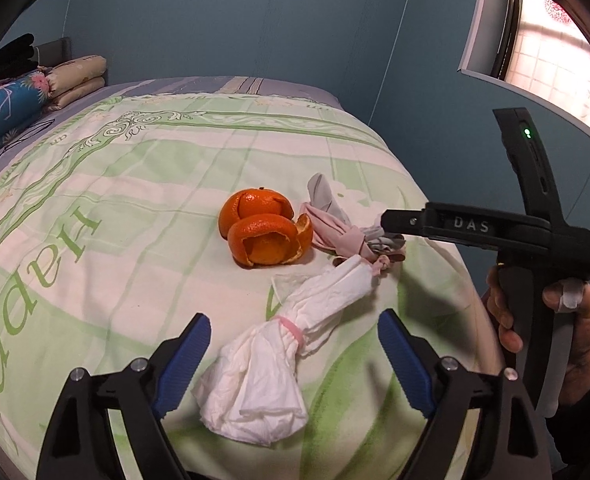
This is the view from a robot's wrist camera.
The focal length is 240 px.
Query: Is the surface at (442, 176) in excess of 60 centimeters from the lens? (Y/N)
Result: Y
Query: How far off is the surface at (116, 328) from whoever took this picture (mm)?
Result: 123 millimeters
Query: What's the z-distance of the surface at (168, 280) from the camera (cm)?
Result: 16.1 centimeters
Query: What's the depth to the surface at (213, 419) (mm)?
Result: 85 millimeters
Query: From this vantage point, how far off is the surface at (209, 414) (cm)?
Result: 8.6 centimeters
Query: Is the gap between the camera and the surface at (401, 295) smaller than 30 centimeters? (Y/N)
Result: Y
